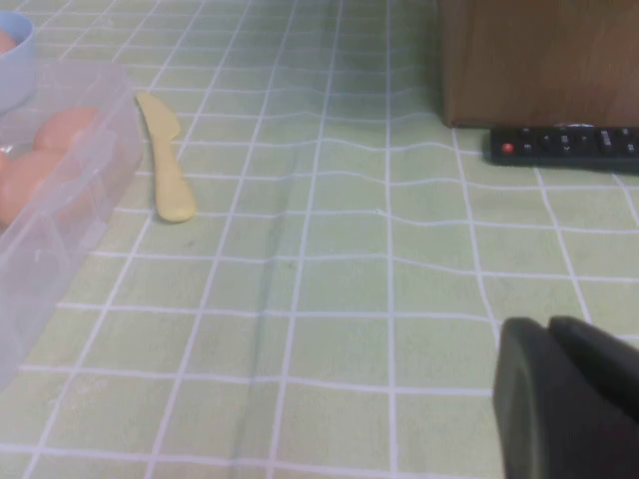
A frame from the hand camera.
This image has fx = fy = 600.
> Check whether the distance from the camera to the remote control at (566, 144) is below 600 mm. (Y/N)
Y
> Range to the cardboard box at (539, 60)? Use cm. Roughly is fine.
39 cm
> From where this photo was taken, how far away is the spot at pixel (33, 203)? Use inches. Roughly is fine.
11 in
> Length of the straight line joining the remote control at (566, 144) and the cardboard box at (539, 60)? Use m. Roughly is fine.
0.06 m
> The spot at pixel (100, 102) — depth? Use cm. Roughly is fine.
39 cm
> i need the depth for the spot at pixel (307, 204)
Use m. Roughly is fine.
0.37 m
